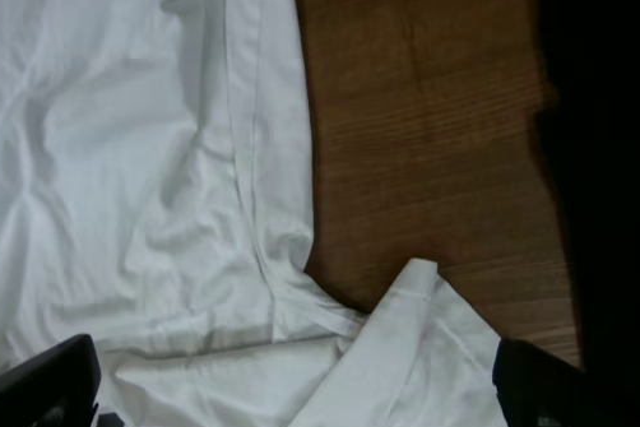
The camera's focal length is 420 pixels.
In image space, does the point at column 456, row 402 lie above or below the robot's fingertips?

In the photo, the point at column 456, row 402 is below the robot's fingertips.

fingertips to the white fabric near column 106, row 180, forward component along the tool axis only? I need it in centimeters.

That'd be 20.5 cm.

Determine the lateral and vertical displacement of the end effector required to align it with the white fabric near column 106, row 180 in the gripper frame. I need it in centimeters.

Move 14.4 cm to the left and 3.6 cm down.

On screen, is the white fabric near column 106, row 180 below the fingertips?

No.

